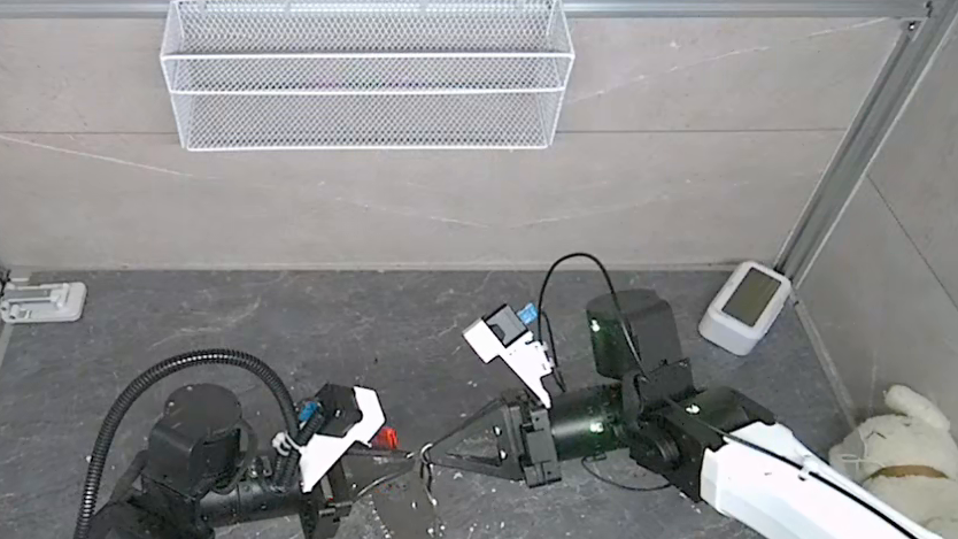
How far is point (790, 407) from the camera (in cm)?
109.2
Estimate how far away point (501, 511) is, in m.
0.987
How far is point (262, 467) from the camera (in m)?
0.662
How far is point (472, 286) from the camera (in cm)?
122.9
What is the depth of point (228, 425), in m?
0.601
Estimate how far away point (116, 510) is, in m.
0.618
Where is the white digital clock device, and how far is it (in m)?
(755, 295), 1.149 m
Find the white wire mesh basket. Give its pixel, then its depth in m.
(502, 86), 0.899 m
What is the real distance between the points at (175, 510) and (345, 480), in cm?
13.4
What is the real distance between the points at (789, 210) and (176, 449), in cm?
100.1
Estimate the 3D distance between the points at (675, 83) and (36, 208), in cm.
87.4
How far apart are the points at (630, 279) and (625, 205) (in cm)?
11.4
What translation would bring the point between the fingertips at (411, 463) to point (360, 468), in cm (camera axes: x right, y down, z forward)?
-4.5, -0.3, -4.5
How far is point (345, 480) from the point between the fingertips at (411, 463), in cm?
8.0
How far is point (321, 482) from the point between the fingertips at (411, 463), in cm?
10.3
